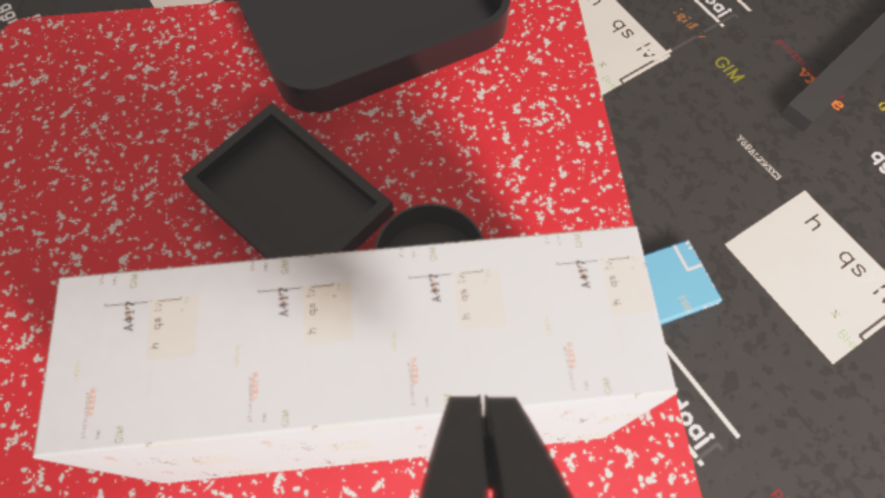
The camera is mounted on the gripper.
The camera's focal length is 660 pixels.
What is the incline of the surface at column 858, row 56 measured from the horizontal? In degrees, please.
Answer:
About 0°
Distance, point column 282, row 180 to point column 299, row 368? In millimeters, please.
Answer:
About 165 millimetres
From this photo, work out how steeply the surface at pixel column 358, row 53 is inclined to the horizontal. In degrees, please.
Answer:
About 0°
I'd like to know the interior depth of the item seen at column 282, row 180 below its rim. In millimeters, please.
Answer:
About 9 millimetres
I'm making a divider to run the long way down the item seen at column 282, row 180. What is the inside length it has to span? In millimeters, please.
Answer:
About 81 millimetres
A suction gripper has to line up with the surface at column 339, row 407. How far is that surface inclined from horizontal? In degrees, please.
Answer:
About 0°
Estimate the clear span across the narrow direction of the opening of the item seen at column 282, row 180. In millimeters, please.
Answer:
About 53 millimetres
